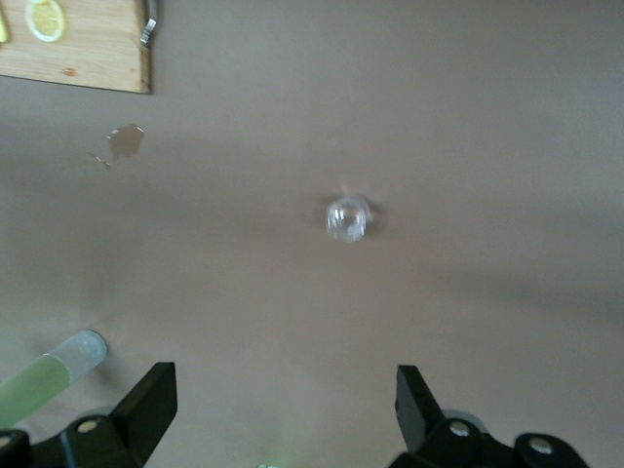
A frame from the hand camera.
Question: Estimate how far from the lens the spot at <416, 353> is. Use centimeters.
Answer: That's 54.7cm.

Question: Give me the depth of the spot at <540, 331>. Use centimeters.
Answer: Approximately 48.9cm.

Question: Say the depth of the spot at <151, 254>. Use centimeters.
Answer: 62.1cm.

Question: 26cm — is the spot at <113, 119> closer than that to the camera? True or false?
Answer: False.

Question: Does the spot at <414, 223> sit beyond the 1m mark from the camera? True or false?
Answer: False.

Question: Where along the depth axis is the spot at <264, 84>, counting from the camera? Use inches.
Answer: It's about 19.3in away.

